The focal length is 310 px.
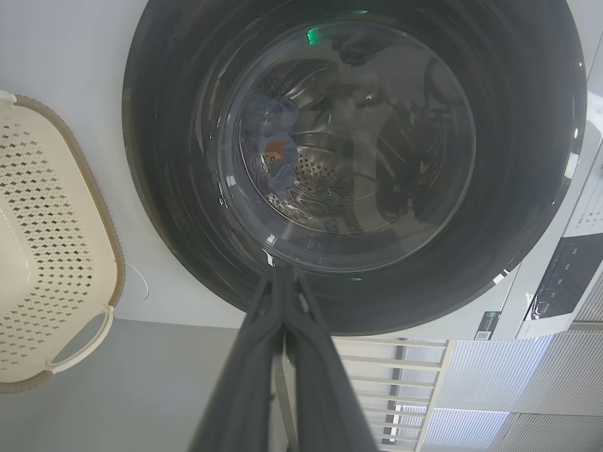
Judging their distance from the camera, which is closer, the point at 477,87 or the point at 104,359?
the point at 477,87

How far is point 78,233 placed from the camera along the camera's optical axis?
43.5cm

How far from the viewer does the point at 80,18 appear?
307 mm

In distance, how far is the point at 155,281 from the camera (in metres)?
0.513

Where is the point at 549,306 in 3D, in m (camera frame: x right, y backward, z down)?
(0.332, -0.419, 0.109)

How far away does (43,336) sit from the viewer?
0.385 meters

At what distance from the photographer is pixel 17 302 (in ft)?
1.395

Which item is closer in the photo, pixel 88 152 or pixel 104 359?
pixel 88 152

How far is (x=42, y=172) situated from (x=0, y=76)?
0.413 feet

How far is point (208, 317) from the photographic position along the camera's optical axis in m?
0.542

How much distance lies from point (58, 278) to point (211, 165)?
0.314 meters

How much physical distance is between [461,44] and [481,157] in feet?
0.392

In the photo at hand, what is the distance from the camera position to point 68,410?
488mm

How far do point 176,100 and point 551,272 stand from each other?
1.586 ft

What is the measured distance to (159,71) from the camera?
29.4cm

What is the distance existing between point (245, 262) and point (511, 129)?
33.7cm

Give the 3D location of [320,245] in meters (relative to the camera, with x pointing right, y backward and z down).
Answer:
(0.027, -0.453, 0.029)

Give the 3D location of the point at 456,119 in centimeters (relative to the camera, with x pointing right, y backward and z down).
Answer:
(16.4, -32.8, -11.3)

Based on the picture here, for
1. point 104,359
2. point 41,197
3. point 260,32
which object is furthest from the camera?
point 104,359

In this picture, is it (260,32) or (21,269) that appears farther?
(21,269)

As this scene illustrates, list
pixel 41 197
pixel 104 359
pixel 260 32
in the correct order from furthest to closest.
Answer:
pixel 104 359
pixel 41 197
pixel 260 32

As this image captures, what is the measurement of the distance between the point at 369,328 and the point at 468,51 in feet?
1.121

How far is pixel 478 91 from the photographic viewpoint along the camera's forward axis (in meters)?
0.306
